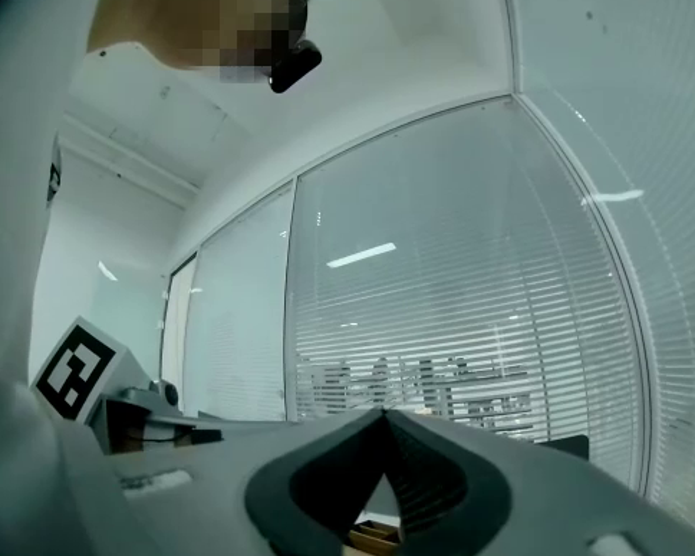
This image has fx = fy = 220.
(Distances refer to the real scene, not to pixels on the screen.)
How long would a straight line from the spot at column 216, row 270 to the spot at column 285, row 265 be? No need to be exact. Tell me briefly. I'd say 76 centimeters.
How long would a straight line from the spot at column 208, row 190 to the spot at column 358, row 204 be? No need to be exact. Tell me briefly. I'd say 210 centimeters.
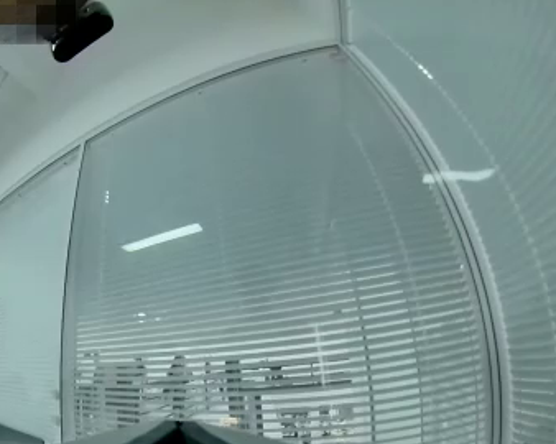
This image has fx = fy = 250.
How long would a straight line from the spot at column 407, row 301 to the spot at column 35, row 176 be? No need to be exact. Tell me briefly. I'd say 166 centimeters.
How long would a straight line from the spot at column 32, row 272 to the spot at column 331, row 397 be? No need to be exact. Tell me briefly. I'd say 115 centimeters.
